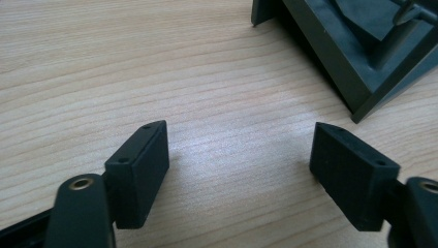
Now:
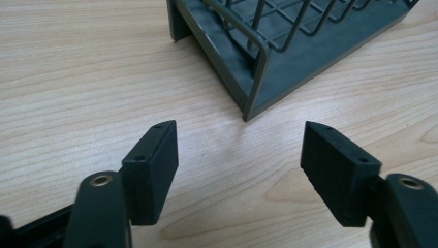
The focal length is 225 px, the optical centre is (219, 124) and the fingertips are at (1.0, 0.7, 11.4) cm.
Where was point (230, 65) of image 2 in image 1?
[343, 48]
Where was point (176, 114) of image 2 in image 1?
[267, 111]
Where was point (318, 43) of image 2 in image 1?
out of view
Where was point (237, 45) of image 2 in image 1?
[348, 24]
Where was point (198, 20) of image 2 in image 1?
out of view
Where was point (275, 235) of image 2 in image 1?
out of view
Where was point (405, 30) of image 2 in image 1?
out of view
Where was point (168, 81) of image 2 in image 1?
[253, 71]
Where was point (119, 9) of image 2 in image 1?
out of view
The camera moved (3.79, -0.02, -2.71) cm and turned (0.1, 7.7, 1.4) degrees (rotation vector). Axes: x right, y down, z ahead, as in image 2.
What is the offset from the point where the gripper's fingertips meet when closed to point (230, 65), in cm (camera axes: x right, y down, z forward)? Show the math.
Match in image 1: (343, 48)
Lens distortion: small
With the camera's turn undone = (343, 48) rotated by (-0.1, -7.7, -1.4) degrees = (304, 51)
Disparity in x = 304 - 230 = 74 px
Pixels from centre = 304 - 219 = 85 px
Depth = (focal length · move right - pixels from centre · move ahead) / disparity = (225 · 3.79 - 85 · (-2.71)) / 74 = (852.75 - (-230.35)) / 74 = 1083.1 / 74 = 14.6 cm
Right of the camera = (x - centre x) · depth / focal length = (230 - 219) · 14.6 / 225 = 0.7 cm
Down from the camera = (y - centre y) · depth / focal length = (65 - 124) · 14.6 / 225 = -3.8 cm
Offset = (right, down, depth) - fingertips = (0.7, -3.8, 14.6) - (1.0, 0.7, 11.4) = (-0.3, -4.5, 3.2) cm
If I closed now, would that point be between the fingertips? no
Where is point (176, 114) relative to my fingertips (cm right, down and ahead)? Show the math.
Match in image 1: (267, 111)
Lens distortion: small
With the camera's turn undone = (267, 111) rotated by (-0.1, -7.7, -1.4) degrees = (236, 111)
Disparity in x = 236 - 176 = 60 px
Pixels from centre = 236 - 219 = 17 px
Depth = (focal length · move right - pixels from centre · move ahead) / disparity = (225 · 3.79 - 17 · (-2.71)) / 60 = (852.75 - (-46.07)) / 60 = 898.82 / 60 = 15.0 cm
Right of the camera = (x - centre x) · depth / focal length = (176 - 219) · 15.0 / 225 = -2.9 cm
Down from the camera = (y - centre y) · depth / focal length = (114 - 124) · 15.0 / 225 = -0.7 cm
Offset = (right, down, depth) - fingertips = (-2.9, -0.7, 15.0) - (1.0, 0.7, 11.4) = (-3.9, -1.4, 3.6) cm
If I closed now, would that point be between the fingertips? no
